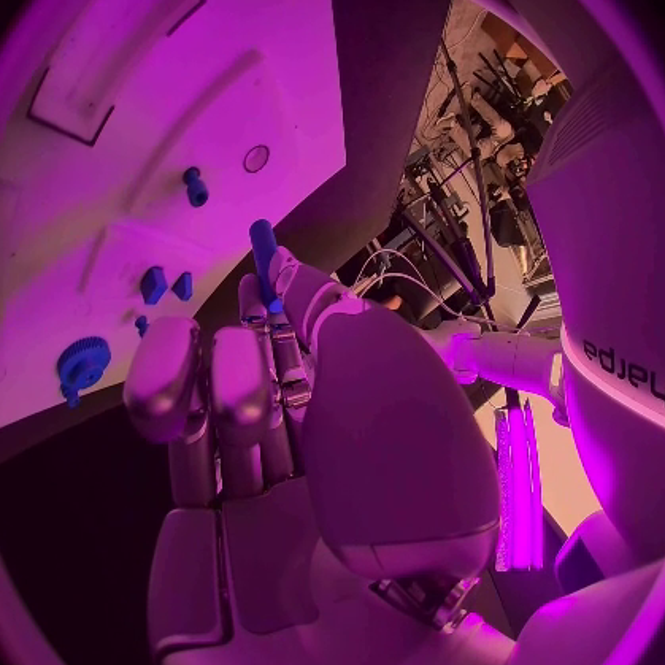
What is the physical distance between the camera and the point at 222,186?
0.141 metres

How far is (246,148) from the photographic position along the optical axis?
0.128m

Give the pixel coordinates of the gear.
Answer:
[83,364]

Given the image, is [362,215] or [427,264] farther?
[427,264]

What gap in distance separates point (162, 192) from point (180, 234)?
4.5 cm

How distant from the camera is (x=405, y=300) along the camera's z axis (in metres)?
1.663

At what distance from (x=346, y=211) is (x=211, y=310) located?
0.266 meters

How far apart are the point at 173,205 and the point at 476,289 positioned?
0.773 meters

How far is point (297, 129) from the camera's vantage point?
0.481 ft

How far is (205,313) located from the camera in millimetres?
298

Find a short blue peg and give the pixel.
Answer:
[194,186]

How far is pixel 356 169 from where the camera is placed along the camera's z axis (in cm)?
26.1

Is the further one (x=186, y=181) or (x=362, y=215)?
(x=362, y=215)

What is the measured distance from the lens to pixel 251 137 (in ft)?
0.402

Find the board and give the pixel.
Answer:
(178,80)

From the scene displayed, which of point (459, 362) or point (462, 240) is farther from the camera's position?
point (462, 240)

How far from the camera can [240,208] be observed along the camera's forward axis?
0.178 m

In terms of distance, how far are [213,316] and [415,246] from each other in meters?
1.561

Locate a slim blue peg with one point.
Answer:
[264,254]

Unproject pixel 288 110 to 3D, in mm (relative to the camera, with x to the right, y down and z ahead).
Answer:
(-32, -133, 126)

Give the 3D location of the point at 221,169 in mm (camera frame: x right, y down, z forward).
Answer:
(-79, -95, 126)
